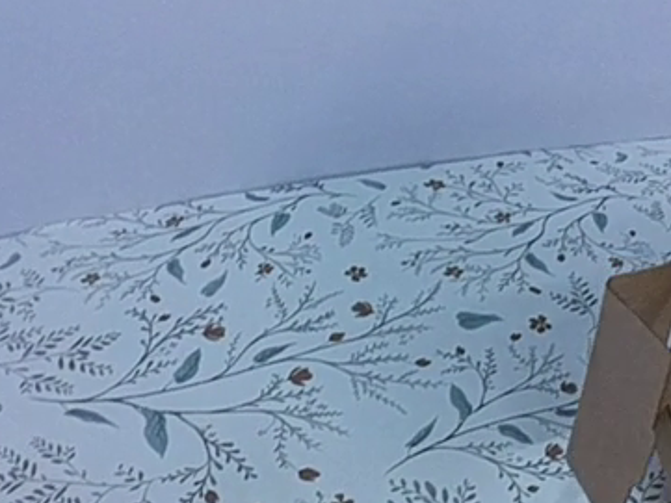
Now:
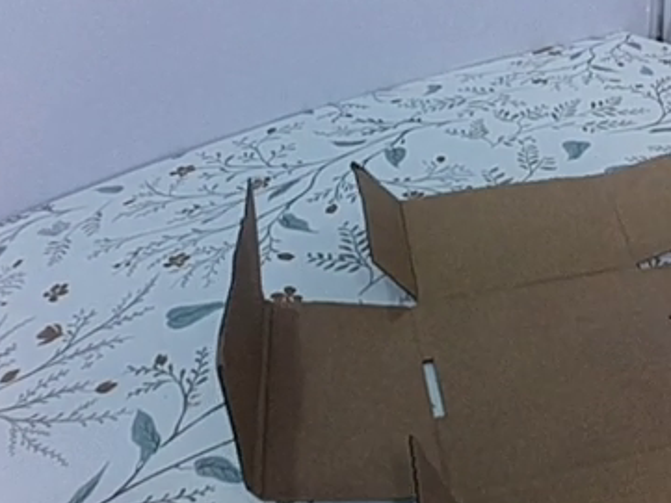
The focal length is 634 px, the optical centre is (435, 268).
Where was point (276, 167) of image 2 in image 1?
[512, 205]
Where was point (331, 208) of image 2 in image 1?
[561, 257]
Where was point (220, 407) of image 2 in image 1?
[509, 393]
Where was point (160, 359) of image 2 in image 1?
[460, 350]
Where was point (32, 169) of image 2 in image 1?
[311, 152]
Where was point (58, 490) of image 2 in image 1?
[403, 429]
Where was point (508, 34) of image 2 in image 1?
out of view
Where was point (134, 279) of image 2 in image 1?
[422, 279]
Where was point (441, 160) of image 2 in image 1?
[632, 234]
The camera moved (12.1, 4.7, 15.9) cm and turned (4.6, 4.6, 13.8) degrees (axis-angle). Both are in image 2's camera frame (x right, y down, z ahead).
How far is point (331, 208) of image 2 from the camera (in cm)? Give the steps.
Same point in image 1: (561, 257)
Lens distortion: small
Corrected for the turn = (561, 257) rotated by (-4.6, -4.6, -13.8) degrees = (509, 284)
Disparity in x = 509 - 331 = 178 px
Pixels from centre = 509 - 435 = 74 px
Depth = (focal length * move right - pixels from centre * move ahead) / disparity = (634 * 12.1 - 74 * 15.9) / 178 = (7671.4 - 1176.6) / 178 = 6494.8 / 178 = 36.5 cm
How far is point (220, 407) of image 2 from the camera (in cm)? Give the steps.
Same point in image 1: (509, 393)
Lens distortion: too large to triangulate
Depth by eye ~ 23.5 cm
